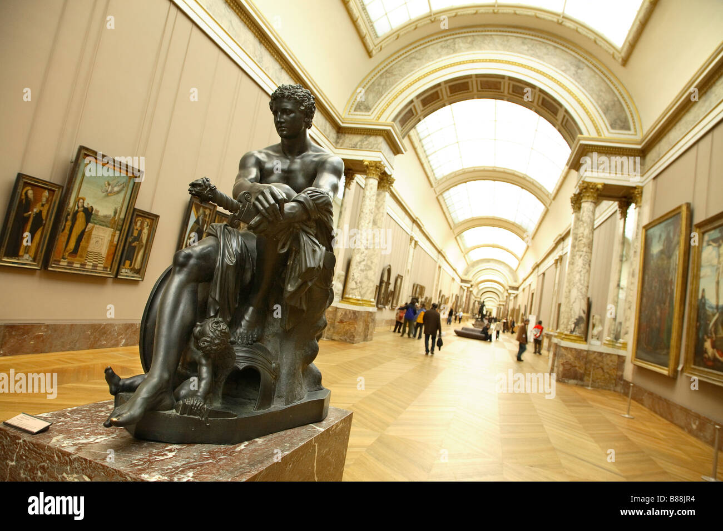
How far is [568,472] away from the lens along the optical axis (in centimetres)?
380

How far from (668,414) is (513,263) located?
5015 cm

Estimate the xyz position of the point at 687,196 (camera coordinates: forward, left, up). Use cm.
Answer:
(810, -669, 142)

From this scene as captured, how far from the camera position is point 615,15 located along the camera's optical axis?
418 inches

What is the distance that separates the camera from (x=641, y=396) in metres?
8.88

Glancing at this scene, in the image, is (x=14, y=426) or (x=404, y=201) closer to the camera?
(x=14, y=426)

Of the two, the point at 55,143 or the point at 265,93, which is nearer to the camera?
the point at 55,143

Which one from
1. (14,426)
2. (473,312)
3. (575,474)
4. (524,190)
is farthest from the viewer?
(473,312)

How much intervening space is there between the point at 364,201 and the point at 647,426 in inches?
358

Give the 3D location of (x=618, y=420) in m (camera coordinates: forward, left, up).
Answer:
(6.90, -4.49, -2.72)

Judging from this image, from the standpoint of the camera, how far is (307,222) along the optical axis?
2.31 m

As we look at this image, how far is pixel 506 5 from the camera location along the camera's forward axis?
12.2 meters

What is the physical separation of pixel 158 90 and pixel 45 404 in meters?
4.99

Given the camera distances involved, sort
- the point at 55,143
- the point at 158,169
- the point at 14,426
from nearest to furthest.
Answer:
the point at 14,426 → the point at 55,143 → the point at 158,169

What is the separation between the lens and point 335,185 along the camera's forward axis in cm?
254

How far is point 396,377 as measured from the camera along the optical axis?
748 centimetres

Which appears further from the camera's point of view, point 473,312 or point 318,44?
point 473,312

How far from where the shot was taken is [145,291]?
6.73 meters

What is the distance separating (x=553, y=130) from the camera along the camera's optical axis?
707 inches

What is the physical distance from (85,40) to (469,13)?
36.9 ft

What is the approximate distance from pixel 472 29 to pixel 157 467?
590 inches

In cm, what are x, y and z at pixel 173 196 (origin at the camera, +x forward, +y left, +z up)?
(696, 331, 121)

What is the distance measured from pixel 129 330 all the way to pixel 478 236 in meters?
44.6
